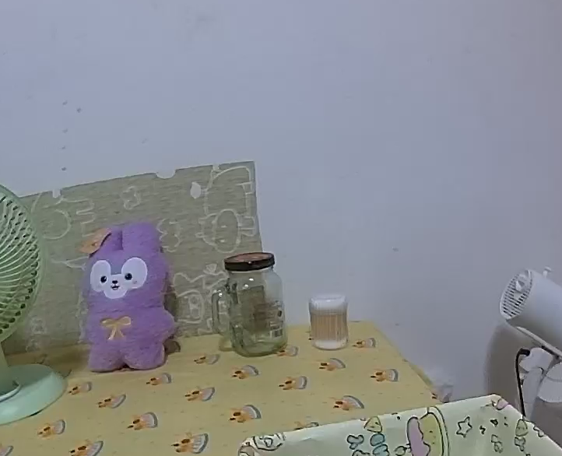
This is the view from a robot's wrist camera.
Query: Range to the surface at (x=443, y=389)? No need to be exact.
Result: 87cm
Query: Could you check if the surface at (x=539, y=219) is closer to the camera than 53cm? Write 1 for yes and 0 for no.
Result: 0
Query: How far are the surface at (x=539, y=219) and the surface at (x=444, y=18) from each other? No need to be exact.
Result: 41cm
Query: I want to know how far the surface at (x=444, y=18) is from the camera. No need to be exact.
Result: 79cm
